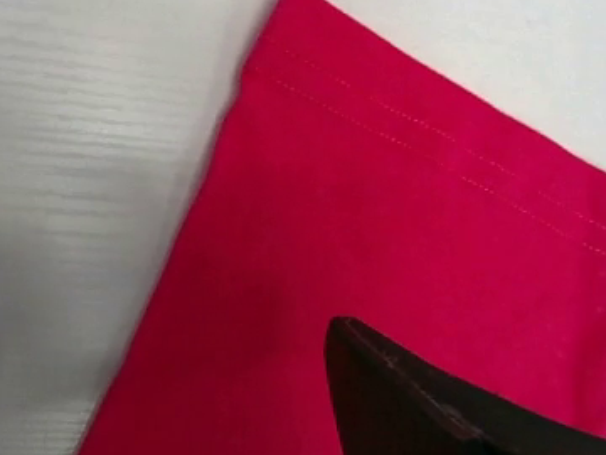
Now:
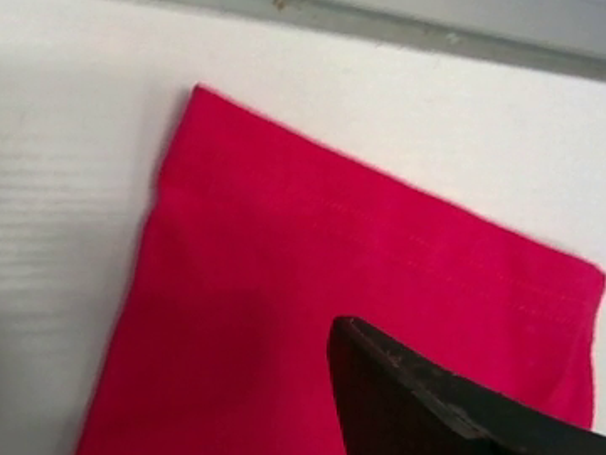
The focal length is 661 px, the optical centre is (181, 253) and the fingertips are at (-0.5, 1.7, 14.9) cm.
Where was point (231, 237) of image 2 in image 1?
[308, 141]
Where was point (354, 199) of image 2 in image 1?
[437, 117]
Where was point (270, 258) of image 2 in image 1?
[344, 168]
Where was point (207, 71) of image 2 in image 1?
out of view
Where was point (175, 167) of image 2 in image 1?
[260, 63]
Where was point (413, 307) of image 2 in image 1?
[484, 236]
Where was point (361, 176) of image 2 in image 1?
[447, 93]
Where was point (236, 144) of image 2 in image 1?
[323, 45]
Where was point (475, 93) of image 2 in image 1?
[578, 21]
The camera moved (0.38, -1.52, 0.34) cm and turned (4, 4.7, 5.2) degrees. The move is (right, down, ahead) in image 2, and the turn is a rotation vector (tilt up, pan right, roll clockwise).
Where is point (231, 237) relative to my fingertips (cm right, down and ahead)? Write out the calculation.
In image 1: (308, 141)
Lens distortion: small
With the camera's turn undone = (308, 141) rotated by (-4, -4.7, -5.2) degrees = (243, 181)
Disparity in y = 181 - 237 = -56 px
Pixels from centre = 181 - 253 = -72 px
Depth = (focal length × move down - pixels from centre × move ahead) / disparity = (661 × (-1.52) - (-72) × 0.34) / (-56) = (-1004.72 - (-24.48)) / (-56) = -980.24 / (-56) = 17.5 cm
Right of the camera = (x - centre x) × depth / focal length = (231 - 181) × 17.5 / 661 = 1.3 cm
Down from the camera = (y - centre y) × depth / focal length = (237 - 253) × 17.5 / 661 = -0.4 cm
From the fingertips = (right, down, depth) - fingertips = (1.3, -0.4, 17.5) - (-0.5, 1.7, 14.9) = (1.8, -2.1, 2.6) cm
Would the fingertips close on that exact spot? no
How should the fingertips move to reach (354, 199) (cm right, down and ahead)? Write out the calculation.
In image 1: (437, 117)
Lens distortion: small
With the camera's turn undone = (437, 117) rotated by (-4, -4.7, -5.2) degrees = (363, 148)
Disparity in y = 148 - 199 = -51 px
Pixels from centre = 148 - 253 = -105 px
Depth = (focal length × move down - pixels from centre × move ahead) / disparity = (661 × (-1.52) - (-105) × 0.34) / (-51) = (-1004.72 - (-35.7)) / (-51) = -969.02 / (-51) = 19.0 cm
Right of the camera = (x - centre x) × depth / focal length = (354 - 181) × 19.0 / 661 = 5.0 cm
Down from the camera = (y - centre y) × depth / focal length = (199 - 253) × 19.0 / 661 = -1.6 cm
From the fingertips = (right, down, depth) - fingertips = (5.0, -1.6, 19.0) - (-0.5, 1.7, 14.9) = (5.5, -3.3, 4.1) cm
Would the fingertips close on that exact spot? no
